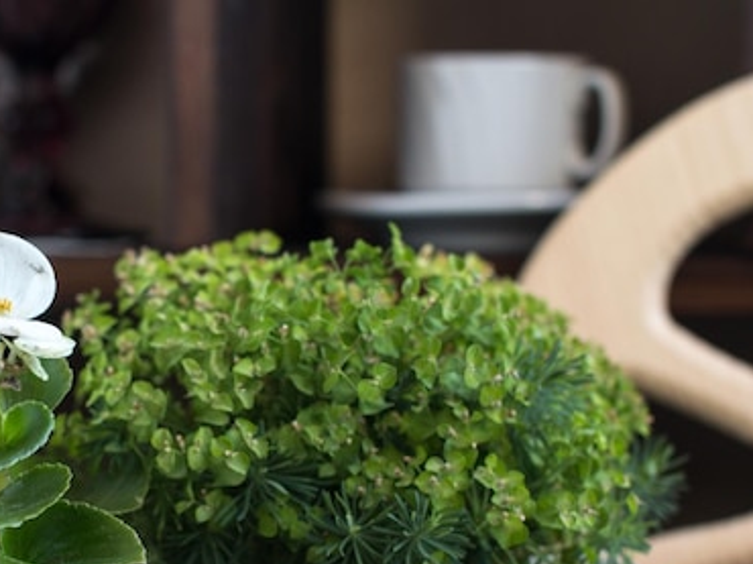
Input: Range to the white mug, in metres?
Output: 1.30
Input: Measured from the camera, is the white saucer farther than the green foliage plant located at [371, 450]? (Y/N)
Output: Y
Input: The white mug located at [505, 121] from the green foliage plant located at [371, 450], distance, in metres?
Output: 0.61
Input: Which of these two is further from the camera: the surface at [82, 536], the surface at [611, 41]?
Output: surface at [611, 41]
